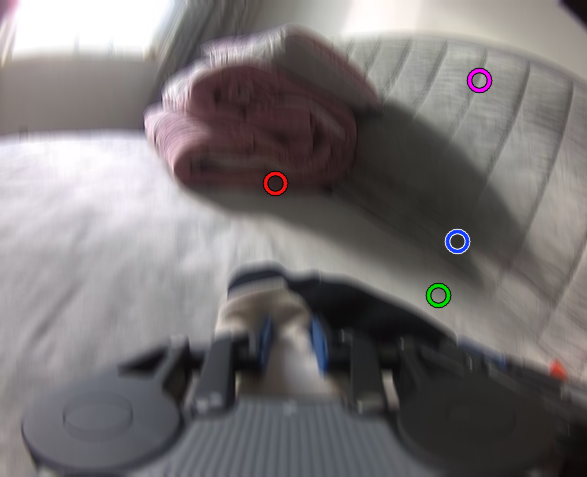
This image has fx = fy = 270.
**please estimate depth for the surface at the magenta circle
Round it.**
0.49 metres

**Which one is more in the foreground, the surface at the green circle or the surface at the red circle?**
the surface at the green circle

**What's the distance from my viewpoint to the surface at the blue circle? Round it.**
0.52 metres

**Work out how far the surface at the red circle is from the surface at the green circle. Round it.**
0.44 metres

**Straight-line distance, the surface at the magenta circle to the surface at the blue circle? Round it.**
0.47 metres

